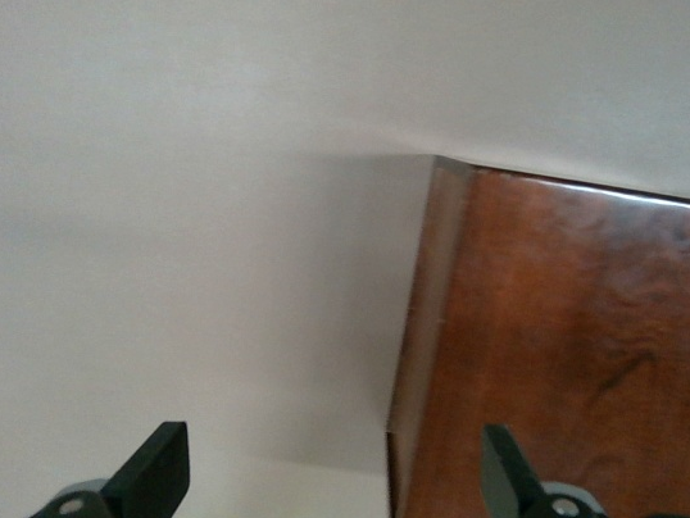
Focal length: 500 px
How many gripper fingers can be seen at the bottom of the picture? There are two gripper fingers.
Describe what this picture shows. A glossy reddish-brown wooden panel or piece of furniture stands out against a plain pale surface, with two dark gripper fingers at the bottom edge.
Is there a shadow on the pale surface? Yes, there is.
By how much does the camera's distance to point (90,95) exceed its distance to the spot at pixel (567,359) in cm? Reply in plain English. Estimated 18.5 cm.
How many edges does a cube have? Twelve edges
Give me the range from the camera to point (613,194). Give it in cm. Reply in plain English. Around 33.2 cm.
